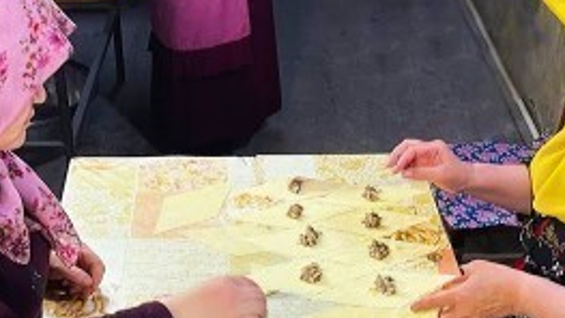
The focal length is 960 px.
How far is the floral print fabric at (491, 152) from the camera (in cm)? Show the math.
Edge pixels: (447, 227), (538, 143)
Physical size ~ 38.7 cm
Apparent size = sqrt((538 - 447)**2 + (227 - 143)**2) = 124 px
Depth = focal length * physical size / apparent size = 960 * 38.7 / 124 = 299.6 cm
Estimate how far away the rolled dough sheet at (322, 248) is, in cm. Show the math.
Edge pixels: (247, 237), (370, 243)
Physical size ~ 27.1 cm
Apparent size = sqrt((370 - 247)**2 + (243 - 237)**2) = 123 px
Depth = focal length * physical size / apparent size = 960 * 27.1 / 123 = 211.5 cm
